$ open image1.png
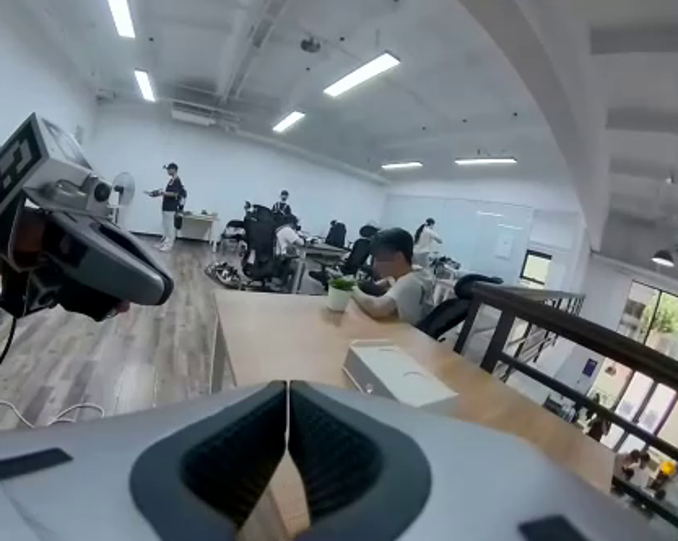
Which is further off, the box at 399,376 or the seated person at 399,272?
The seated person.
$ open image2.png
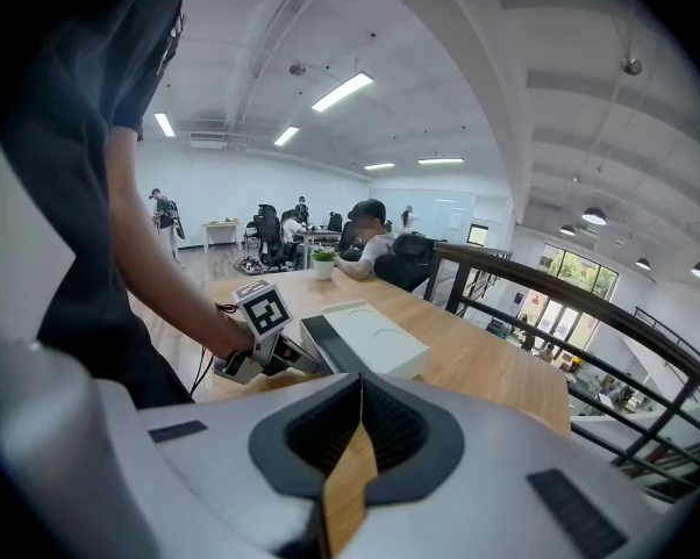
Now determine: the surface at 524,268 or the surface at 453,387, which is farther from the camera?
The surface at 524,268.
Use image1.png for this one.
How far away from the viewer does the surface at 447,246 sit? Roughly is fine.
5.7 metres.
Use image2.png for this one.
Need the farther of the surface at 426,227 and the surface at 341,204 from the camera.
The surface at 341,204.
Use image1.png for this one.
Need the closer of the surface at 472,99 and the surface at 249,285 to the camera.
The surface at 249,285.
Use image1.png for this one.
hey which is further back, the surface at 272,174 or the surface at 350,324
The surface at 272,174.
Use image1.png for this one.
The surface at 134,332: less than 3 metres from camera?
Yes.
